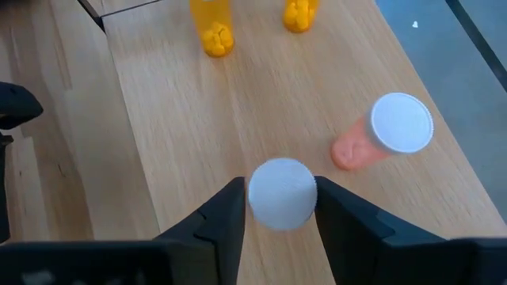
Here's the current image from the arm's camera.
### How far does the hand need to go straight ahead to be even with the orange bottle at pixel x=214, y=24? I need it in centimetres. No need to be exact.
8

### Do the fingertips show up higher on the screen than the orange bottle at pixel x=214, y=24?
no

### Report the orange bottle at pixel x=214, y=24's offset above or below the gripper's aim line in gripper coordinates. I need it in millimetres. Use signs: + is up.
69

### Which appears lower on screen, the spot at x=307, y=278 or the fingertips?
the spot at x=307, y=278

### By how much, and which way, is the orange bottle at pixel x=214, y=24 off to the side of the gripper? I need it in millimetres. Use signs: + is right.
-39

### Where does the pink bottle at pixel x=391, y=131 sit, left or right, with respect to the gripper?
right

